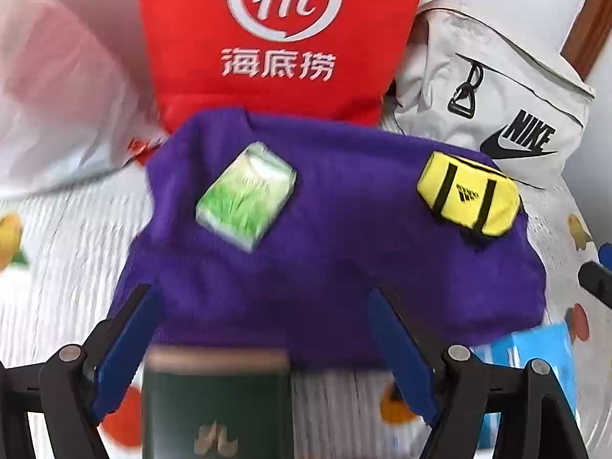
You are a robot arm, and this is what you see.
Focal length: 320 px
- Does the green tissue pack measure wider than 0.1 meters across?
- No.
- What is the real-world size of the green tissue pack at its longest? No need to be exact.
- 0.08 meters.
- What distance separates the green tissue pack from the camera? No need to be exact.
- 0.24 meters.
